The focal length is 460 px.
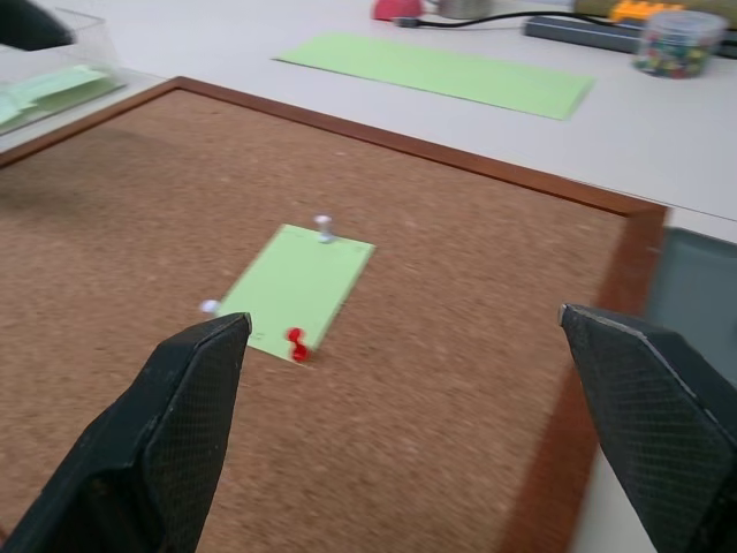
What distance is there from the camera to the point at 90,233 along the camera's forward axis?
0.244 meters

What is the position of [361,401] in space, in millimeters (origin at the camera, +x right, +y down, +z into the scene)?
(0, 45, 165)

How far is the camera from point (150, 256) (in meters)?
0.227

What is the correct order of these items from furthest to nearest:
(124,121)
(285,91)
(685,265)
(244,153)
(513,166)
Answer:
(285,91) → (124,121) → (244,153) → (513,166) → (685,265)

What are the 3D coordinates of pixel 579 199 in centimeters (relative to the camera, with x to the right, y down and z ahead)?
(11.9, -4.3, 24.7)

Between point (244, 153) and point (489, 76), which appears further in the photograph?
point (489, 76)

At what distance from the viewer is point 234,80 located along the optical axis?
16.90 inches

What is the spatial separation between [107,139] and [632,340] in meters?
0.353

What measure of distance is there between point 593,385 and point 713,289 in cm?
17.0

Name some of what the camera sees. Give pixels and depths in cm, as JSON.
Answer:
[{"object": "red pushpin", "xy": [297, 341], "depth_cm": 17.5}]

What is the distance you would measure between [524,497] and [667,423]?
0.085 m

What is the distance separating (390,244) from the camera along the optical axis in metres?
0.228

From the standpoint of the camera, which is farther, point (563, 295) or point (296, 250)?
point (296, 250)

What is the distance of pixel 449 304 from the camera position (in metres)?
0.198

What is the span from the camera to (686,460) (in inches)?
2.51

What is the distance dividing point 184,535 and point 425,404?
4.23 inches

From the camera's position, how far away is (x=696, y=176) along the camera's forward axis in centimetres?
28.3

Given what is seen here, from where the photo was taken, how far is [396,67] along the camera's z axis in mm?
436
